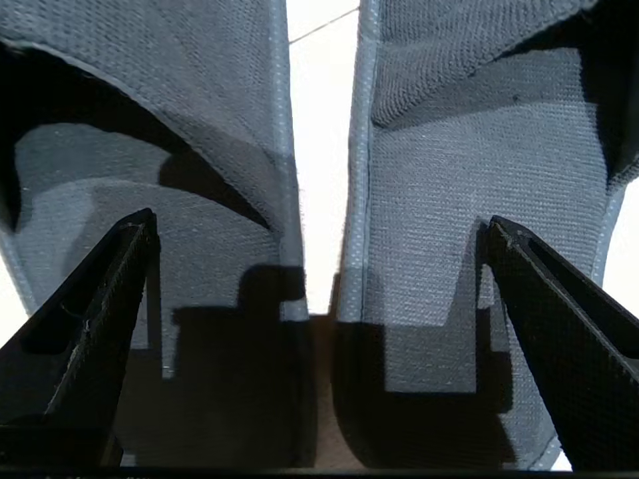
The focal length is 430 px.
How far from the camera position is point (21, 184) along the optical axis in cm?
12.8

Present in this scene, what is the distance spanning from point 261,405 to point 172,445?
32mm

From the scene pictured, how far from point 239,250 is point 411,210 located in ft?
0.19

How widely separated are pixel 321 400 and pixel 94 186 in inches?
4.00

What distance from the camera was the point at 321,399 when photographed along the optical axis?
5.53 inches

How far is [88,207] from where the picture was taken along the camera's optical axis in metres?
0.13

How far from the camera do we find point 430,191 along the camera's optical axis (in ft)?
0.46

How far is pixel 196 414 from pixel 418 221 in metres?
0.10

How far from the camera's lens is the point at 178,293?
137mm

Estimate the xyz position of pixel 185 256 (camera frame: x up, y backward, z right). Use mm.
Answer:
(-6, -137, -44)

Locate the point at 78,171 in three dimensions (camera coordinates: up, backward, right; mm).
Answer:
(22, -132, -77)

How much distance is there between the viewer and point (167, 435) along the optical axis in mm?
136

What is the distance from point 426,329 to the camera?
0.14m

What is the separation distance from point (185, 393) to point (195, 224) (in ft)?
0.18

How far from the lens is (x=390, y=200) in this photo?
14.0cm

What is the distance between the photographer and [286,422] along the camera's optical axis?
0.14 meters

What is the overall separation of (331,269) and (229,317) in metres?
0.04

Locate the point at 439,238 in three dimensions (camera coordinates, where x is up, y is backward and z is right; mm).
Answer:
(0, -140, 38)
